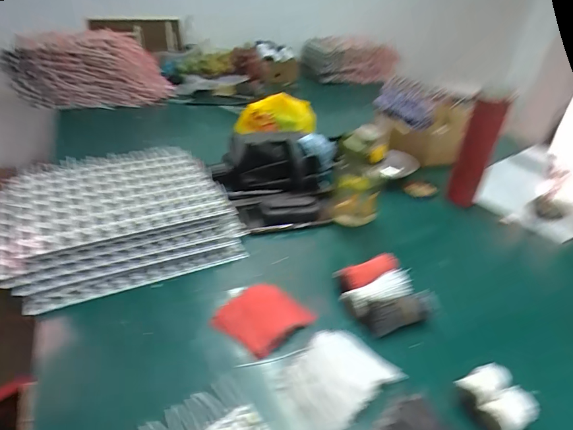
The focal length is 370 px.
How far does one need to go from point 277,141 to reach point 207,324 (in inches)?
16.27

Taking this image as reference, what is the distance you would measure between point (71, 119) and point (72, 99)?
5.5 centimetres

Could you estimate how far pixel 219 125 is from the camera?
1155mm

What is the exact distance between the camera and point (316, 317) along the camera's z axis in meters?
0.497

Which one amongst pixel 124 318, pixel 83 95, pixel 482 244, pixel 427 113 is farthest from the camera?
pixel 83 95

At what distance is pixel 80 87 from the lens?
40.47 inches

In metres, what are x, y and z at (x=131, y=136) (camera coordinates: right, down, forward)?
(-0.456, -0.232, 1.098)

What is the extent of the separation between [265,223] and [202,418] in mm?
341

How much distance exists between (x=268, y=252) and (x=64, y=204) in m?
0.321

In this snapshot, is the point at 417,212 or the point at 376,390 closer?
the point at 376,390

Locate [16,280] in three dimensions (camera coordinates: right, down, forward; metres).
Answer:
(-0.335, 0.082, 0.464)

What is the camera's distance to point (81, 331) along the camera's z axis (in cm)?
47.0

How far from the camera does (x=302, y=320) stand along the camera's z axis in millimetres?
491

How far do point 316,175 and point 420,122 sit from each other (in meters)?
0.342

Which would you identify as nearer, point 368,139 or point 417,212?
point 368,139

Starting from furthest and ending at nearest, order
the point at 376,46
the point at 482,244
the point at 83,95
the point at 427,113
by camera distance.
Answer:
the point at 376,46
the point at 83,95
the point at 427,113
the point at 482,244

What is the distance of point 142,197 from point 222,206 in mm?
130

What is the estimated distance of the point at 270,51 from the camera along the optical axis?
1.313 m

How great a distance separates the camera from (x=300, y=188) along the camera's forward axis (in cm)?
74.6

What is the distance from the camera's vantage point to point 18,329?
1.212 metres

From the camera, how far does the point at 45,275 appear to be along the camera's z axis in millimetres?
478

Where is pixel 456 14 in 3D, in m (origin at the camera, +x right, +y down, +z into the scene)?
(0.631, -0.745, 1.383)

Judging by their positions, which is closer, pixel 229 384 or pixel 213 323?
pixel 229 384
